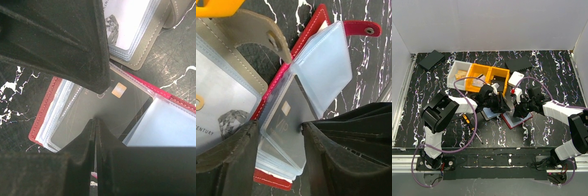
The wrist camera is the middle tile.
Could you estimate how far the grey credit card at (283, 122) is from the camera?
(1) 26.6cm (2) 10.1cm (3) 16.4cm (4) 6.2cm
3
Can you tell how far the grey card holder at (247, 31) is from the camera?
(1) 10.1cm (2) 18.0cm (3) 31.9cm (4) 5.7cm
1
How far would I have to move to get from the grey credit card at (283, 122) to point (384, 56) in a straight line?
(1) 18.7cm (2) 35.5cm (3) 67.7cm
2
